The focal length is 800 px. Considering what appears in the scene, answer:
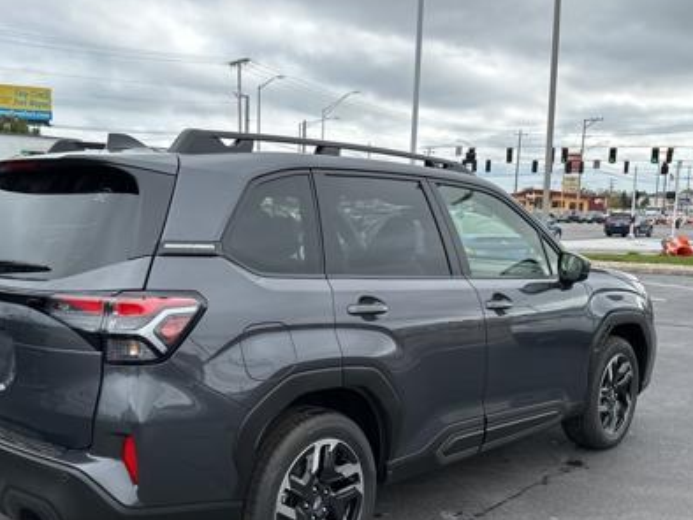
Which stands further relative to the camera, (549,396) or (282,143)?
(549,396)

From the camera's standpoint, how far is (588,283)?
5001 mm

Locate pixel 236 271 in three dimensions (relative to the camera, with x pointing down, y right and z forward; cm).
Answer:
(4, -40, 290)

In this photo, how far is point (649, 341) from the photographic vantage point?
555 centimetres

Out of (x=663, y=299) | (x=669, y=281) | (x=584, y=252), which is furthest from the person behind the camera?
(x=584, y=252)

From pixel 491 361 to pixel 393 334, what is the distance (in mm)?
808

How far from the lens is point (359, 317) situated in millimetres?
3285

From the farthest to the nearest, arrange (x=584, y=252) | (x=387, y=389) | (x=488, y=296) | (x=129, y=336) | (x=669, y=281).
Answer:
(x=584, y=252), (x=669, y=281), (x=488, y=296), (x=387, y=389), (x=129, y=336)

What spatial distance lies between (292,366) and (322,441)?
1.26ft

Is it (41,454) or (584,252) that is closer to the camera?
(41,454)

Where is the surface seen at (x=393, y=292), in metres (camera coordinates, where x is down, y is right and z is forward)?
(0.14, 0.20, 3.50)

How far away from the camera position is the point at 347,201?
354 cm

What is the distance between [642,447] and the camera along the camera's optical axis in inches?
215

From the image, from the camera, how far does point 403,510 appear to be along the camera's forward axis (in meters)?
4.14

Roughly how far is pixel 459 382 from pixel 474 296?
0.43 metres

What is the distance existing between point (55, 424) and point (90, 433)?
0.16 meters

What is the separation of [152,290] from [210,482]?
709 mm

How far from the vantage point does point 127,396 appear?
2577mm

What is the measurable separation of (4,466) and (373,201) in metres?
1.94

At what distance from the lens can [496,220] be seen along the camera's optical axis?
14.7 feet

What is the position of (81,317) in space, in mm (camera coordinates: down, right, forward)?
(191, -893, 2629)

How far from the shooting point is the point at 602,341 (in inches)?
199
